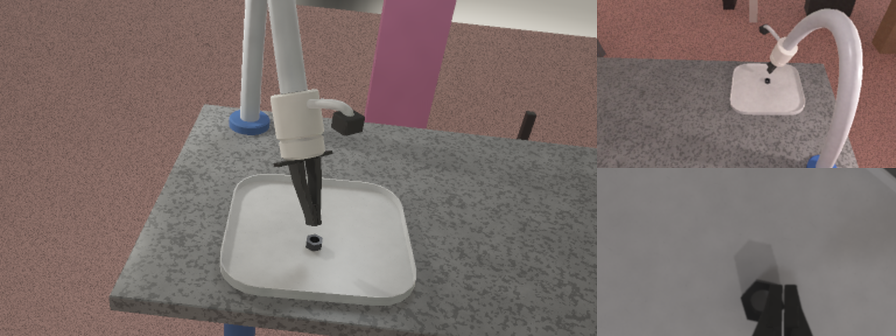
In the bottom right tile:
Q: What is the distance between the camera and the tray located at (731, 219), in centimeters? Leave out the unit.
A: 23.2
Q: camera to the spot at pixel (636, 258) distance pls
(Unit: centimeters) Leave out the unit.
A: 23.6
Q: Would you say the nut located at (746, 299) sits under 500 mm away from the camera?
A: yes
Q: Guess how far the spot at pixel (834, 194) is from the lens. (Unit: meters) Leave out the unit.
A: 0.227
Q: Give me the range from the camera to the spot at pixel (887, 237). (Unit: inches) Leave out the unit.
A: 8.9
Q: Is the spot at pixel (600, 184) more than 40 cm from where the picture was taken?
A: no
